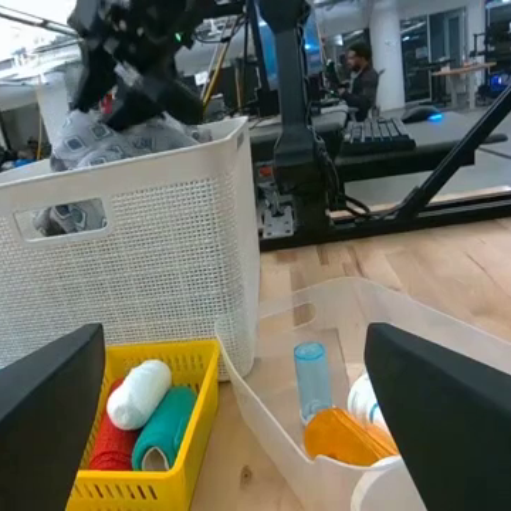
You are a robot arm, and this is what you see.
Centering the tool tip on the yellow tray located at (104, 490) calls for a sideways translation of 0.066 m left.
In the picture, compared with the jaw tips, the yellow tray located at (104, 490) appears lower.
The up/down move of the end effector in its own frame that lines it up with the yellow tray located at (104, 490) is 0.172 m down.
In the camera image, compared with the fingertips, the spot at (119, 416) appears lower.
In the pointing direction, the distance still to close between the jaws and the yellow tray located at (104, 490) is 0.118 m.
